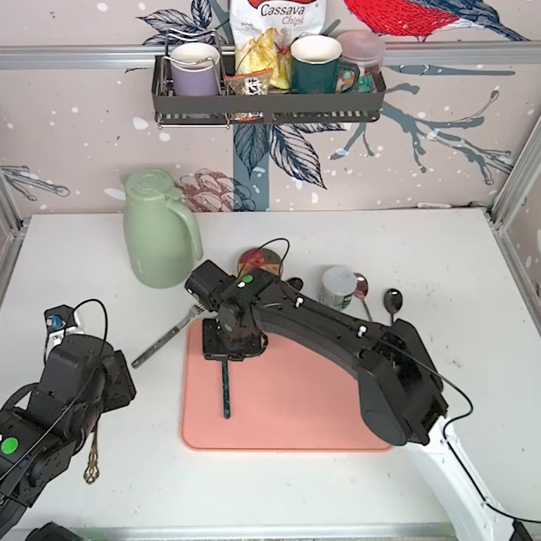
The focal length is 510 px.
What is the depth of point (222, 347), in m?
0.862
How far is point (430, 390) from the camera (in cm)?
61.5
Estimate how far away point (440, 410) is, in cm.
62.4
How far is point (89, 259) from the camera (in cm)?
116.4
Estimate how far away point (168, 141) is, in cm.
113.4
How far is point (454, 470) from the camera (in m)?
0.623
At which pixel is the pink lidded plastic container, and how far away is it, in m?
(367, 49), 0.861 m
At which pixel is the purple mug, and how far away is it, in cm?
(194, 65), 80.5 cm
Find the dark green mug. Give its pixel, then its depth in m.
(318, 63), 0.809 m
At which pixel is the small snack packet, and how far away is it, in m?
(258, 82), 0.859 m
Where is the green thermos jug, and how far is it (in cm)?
(161, 228), 96.7 cm
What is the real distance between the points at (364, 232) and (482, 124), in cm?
34.3
